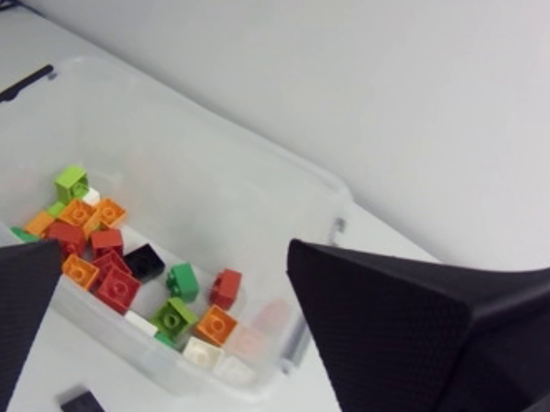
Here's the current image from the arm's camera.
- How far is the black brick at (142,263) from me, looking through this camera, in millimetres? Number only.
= 363
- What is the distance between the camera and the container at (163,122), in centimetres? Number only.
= 31.2
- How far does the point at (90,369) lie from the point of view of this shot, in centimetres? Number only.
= 29.9
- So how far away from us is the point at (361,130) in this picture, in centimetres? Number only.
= 50.8
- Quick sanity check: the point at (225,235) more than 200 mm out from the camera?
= Yep.
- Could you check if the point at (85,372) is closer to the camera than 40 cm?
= Yep.
